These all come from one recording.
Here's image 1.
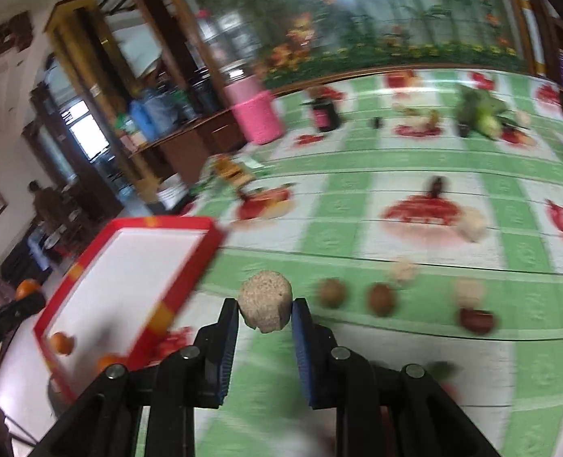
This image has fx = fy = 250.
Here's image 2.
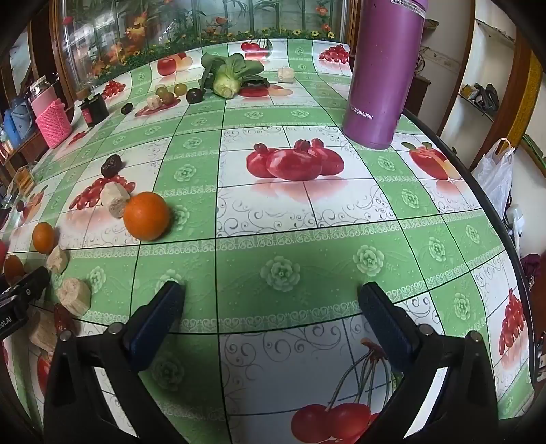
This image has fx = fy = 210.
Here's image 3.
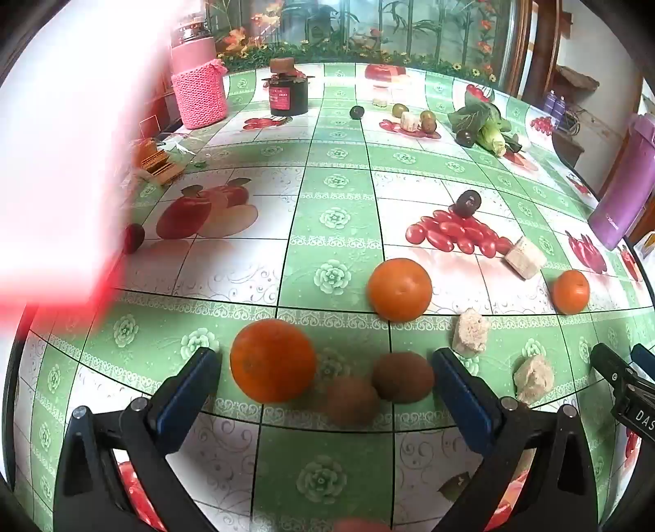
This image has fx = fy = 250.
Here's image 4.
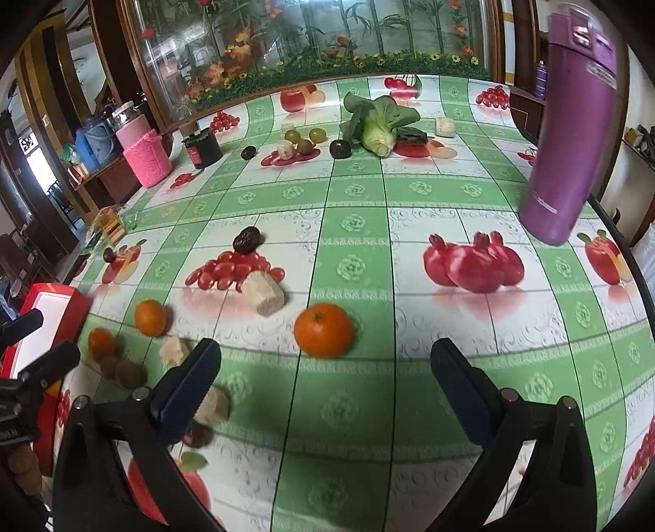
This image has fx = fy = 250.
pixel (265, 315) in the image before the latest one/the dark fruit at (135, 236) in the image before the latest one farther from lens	the dark fruit at (135, 236) in the image before the latest one
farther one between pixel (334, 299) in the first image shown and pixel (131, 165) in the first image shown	pixel (131, 165) in the first image shown
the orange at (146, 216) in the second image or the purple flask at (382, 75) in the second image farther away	the purple flask
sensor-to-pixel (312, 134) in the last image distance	33.5 centimeters
